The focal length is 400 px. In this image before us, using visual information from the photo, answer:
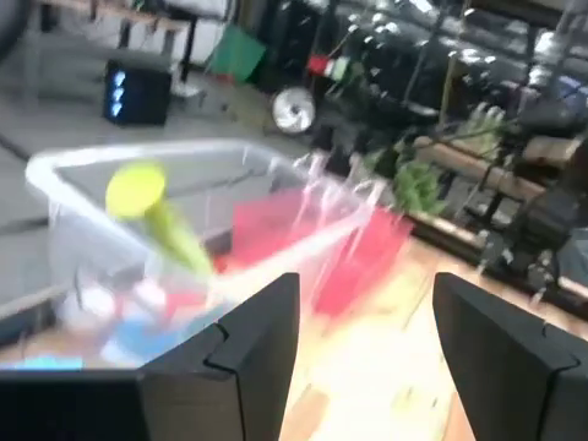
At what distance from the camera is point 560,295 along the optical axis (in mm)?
659

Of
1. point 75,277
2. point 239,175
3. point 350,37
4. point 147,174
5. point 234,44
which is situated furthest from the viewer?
point 234,44

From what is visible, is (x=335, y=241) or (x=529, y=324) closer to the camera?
(x=529, y=324)

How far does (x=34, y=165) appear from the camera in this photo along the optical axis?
0.288m

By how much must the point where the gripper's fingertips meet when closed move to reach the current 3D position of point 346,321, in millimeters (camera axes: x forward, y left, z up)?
(362, -42, -101)

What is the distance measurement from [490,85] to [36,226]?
372.7 cm

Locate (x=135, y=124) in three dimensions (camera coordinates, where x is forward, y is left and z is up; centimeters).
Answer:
(353.3, 134.3, 82.1)

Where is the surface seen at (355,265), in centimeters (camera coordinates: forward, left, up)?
(58.5, -9.3, -6.6)

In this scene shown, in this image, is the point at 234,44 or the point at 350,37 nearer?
the point at 350,37

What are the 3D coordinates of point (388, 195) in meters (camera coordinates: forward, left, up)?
(0.530, -0.129, 0.034)

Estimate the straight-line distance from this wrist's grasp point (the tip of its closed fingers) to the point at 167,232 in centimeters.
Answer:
14.5

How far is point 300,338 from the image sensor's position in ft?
1.392

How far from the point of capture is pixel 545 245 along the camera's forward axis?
2.127ft

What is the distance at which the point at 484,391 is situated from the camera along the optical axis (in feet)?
0.247

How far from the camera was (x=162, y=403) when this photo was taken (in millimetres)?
39

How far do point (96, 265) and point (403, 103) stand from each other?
13.068 feet

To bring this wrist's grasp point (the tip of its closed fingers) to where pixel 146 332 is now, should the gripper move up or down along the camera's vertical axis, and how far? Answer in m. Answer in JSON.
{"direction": "down", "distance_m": 0.056}

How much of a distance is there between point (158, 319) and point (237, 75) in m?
4.763

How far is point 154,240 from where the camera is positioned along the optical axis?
0.746 ft

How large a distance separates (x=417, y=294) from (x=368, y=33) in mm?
3972

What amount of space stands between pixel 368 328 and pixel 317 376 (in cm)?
11.1

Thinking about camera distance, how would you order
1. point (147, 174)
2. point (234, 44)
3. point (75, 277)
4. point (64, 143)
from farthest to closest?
1. point (234, 44)
2. point (64, 143)
3. point (75, 277)
4. point (147, 174)

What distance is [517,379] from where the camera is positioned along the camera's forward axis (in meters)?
0.063

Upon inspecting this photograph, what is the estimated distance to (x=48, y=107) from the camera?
334.5 centimetres

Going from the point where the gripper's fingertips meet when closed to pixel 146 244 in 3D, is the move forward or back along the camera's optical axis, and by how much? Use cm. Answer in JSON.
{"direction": "forward", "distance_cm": 12.4}

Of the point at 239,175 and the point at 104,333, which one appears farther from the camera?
the point at 239,175

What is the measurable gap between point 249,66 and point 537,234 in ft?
14.551
